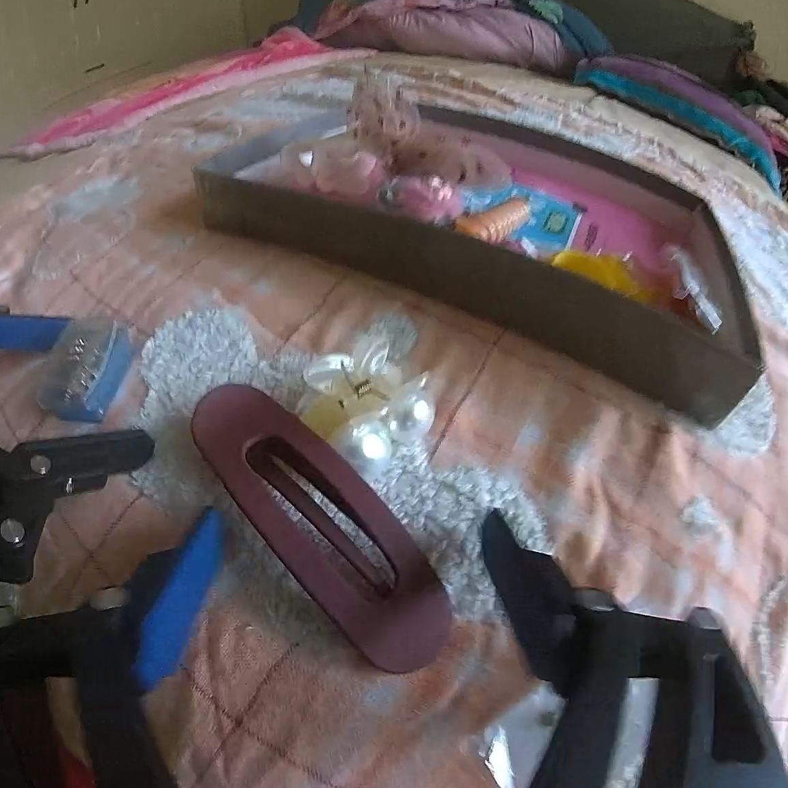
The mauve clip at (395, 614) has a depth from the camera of 10.2 cm.
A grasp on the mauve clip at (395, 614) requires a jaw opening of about 3.2 cm.
